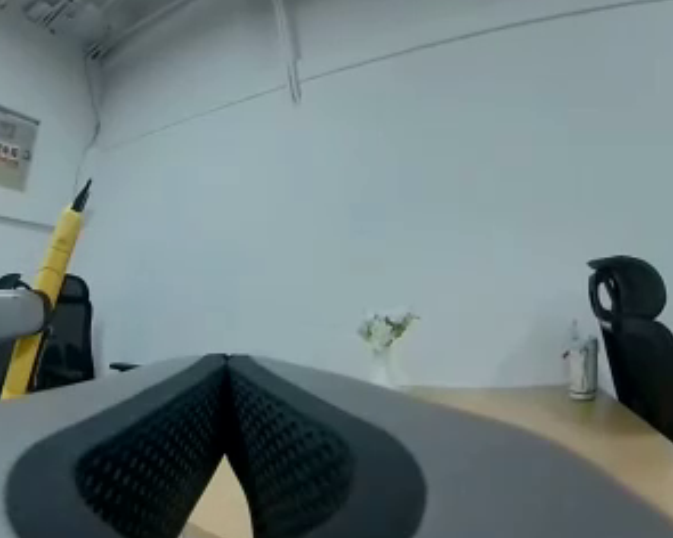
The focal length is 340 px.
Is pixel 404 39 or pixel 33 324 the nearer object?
pixel 33 324

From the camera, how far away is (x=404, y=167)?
1405mm

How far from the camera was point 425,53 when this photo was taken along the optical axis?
4.517 feet

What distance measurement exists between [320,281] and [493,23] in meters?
1.36

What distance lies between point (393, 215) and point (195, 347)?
1.17 metres

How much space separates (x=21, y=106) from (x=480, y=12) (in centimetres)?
285.1

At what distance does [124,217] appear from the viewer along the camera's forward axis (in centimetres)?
191.7

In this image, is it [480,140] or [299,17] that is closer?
[480,140]

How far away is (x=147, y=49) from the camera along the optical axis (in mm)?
1984

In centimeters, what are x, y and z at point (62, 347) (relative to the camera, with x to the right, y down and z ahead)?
(-143.9, 51.5, 151.2)

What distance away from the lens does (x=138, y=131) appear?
6.334 ft

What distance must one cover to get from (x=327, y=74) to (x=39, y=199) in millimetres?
2092

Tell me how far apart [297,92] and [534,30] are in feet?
3.70

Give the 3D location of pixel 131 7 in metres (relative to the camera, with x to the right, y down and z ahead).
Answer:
(-1.487, -1.995, 1.804)

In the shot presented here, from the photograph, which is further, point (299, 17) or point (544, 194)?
point (299, 17)

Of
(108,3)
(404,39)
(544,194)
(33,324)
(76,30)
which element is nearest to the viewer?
(33,324)

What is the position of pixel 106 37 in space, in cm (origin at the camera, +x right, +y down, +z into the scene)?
(-178.7, -184.8, 191.5)

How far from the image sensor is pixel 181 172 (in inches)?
70.10

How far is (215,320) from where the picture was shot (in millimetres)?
1655

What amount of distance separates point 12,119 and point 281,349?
7.529 ft

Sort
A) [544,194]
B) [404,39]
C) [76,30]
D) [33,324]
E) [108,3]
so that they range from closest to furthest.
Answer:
[33,324], [544,194], [404,39], [108,3], [76,30]

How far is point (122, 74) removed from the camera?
206.5 centimetres

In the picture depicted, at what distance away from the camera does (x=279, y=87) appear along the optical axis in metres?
1.60
